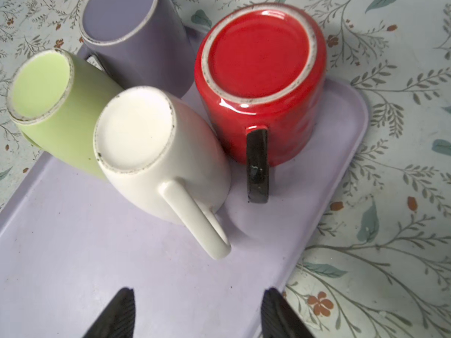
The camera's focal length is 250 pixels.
1. If you stood in front of the camera looking at it, would the lilac mug @ <135, 40> be on your right?
yes
2. Of the white mug @ <160, 157> and the lilac mug @ <135, 40>, is the white mug @ <160, 157> the one that isn't nearer the camera?
no
3. Where should a robot be, left or right of the lilac mug @ <135, 40>, to pull it away from the side edge of the picture it's nearest?
right
4. If the red mug @ <259, 69> and the white mug @ <160, 157> traded places in a tray, with the red mug @ <259, 69> moving to where the white mug @ <160, 157> is, which way in the image would the red mug @ <259, 69> move, left or right?
left
5. If a grayscale depth render shows close things white and distant things black, which would be whiter, the lilac mug @ <135, 40> or the white mug @ <160, 157>?
the white mug
